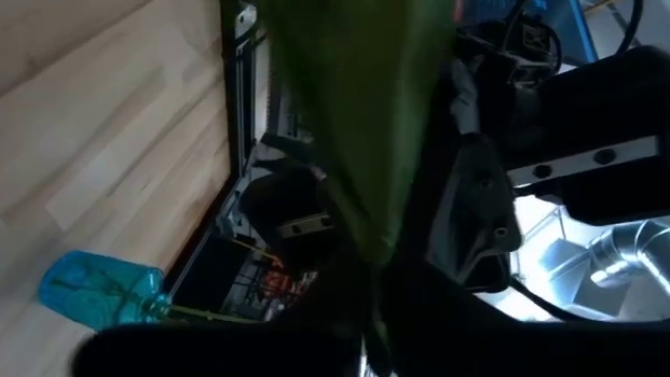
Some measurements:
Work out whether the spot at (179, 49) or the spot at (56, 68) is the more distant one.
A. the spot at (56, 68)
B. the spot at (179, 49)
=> B.
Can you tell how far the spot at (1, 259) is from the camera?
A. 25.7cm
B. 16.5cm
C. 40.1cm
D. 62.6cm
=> A.
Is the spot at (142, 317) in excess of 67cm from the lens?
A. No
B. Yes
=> A.
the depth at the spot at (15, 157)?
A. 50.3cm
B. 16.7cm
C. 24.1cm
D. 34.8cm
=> C.
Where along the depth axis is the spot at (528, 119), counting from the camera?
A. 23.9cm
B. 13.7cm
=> B.
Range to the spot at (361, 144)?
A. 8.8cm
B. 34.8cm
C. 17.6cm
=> A.
